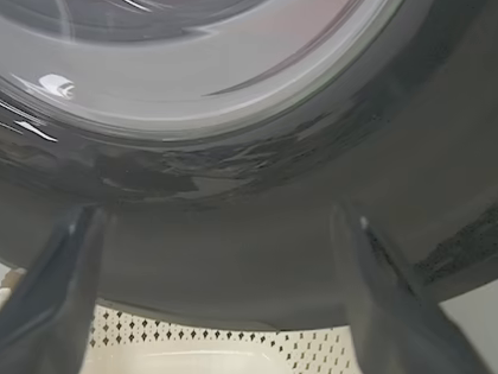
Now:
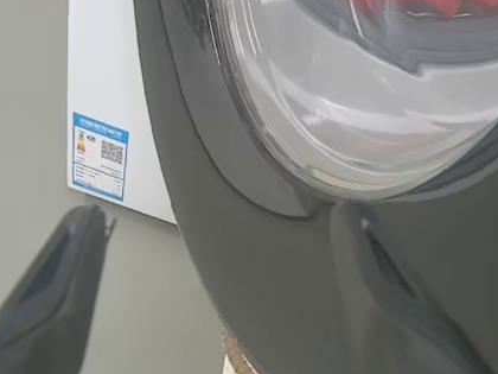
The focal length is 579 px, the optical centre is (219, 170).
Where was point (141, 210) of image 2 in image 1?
out of view
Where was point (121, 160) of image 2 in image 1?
out of view
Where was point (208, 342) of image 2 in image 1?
out of view
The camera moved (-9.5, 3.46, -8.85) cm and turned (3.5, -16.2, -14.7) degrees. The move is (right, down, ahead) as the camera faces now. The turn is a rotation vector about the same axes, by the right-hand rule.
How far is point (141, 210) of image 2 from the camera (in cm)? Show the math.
Match in image 1: out of view, so can't triangulate
Depth ≈ 72.4 cm
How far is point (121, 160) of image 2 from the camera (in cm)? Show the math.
Match in image 1: out of view, so can't triangulate
Depth ≈ 67.7 cm
